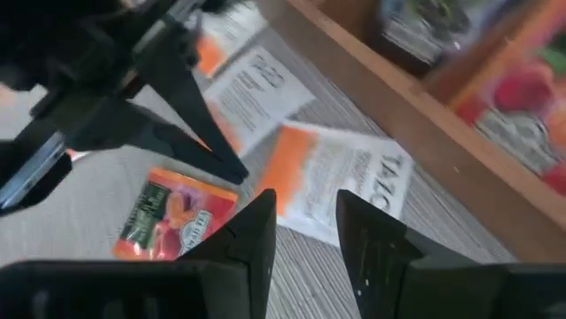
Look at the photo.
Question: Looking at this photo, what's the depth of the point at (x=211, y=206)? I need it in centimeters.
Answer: 18.6 cm

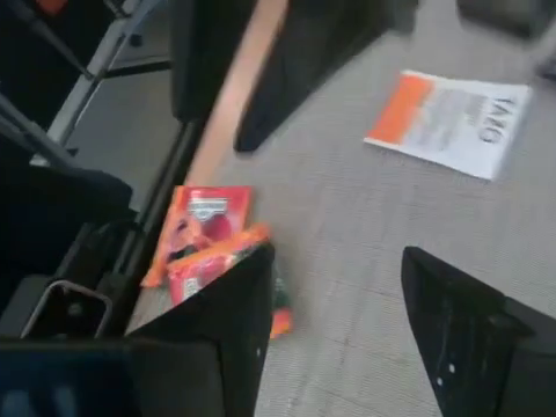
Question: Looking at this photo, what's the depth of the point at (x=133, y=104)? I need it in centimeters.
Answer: 181.9 cm

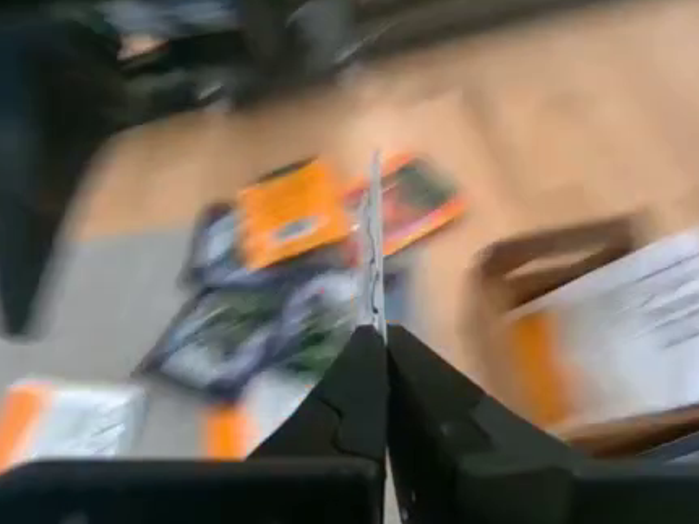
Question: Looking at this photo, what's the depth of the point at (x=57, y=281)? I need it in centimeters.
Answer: 33.6 cm

